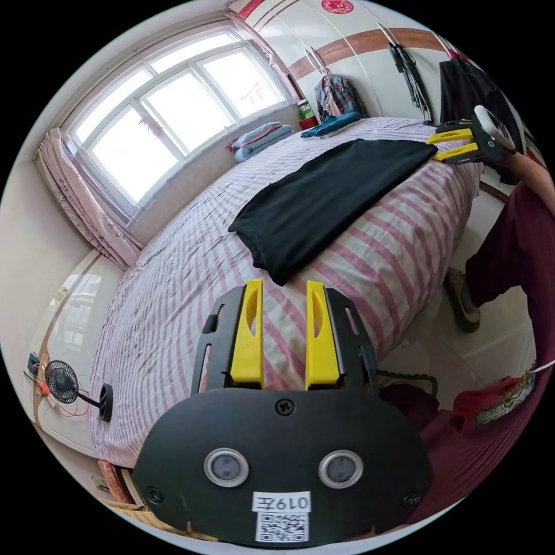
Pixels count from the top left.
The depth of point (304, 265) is 30 centimeters.
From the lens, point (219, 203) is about 96 centimeters away.
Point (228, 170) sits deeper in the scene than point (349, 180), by 170 centimeters.
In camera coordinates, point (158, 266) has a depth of 92 centimeters.
